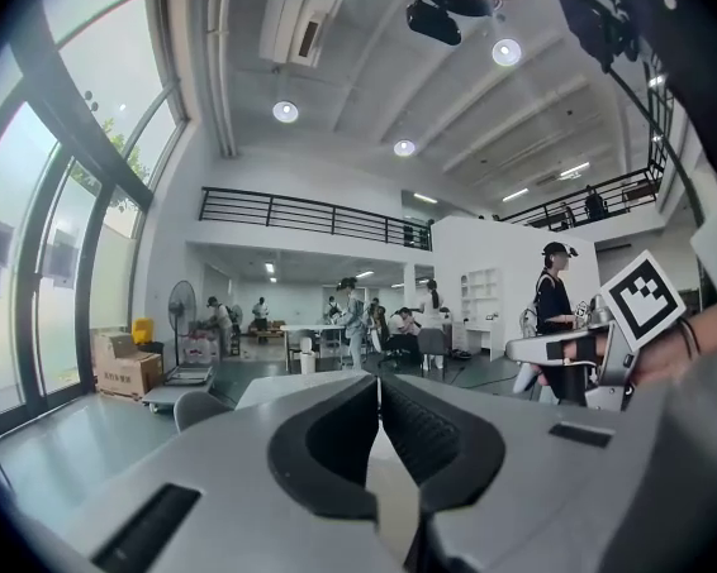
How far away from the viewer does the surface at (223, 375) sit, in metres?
Estimated at 3.025 metres.
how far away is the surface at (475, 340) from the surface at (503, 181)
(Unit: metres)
Roughly 6.621 metres.
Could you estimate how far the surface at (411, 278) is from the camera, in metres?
I'd say 5.052 metres.
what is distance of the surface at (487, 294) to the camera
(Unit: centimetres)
That's 356.0 centimetres.
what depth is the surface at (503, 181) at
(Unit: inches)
It's about 222.5 inches away.
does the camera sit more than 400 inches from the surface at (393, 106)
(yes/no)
no
